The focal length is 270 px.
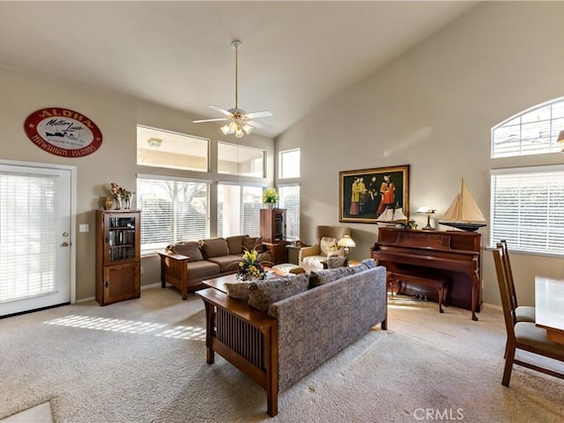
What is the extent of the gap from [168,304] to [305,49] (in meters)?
4.51

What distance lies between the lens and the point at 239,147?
6399 mm

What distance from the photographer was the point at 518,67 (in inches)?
154

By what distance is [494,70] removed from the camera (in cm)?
410

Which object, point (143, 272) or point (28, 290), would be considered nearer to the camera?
point (28, 290)

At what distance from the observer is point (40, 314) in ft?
11.9

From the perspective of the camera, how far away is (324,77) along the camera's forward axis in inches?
200

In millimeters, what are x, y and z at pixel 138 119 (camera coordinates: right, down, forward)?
(-2594, -1659, 4740)

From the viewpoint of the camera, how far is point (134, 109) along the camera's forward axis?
4683mm

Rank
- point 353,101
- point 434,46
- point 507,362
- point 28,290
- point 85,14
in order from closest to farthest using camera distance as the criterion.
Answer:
point 507,362, point 85,14, point 28,290, point 434,46, point 353,101

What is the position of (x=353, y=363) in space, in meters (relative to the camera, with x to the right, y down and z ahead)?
(0.69, 1.47, 2.66)

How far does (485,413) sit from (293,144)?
574 centimetres

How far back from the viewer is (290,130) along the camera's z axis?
676 centimetres

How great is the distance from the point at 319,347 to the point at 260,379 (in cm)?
61

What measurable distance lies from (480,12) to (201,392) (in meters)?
6.06

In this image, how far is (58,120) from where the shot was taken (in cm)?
389

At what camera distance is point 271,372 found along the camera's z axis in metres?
1.97

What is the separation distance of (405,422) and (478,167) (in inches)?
149

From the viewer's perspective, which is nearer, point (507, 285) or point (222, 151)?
point (507, 285)

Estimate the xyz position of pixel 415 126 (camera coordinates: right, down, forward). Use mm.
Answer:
(2316, -1485, 4820)

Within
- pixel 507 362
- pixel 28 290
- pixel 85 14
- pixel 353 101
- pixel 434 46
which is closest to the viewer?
pixel 507 362

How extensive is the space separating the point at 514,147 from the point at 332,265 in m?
3.30

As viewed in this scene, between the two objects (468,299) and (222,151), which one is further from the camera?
(222,151)
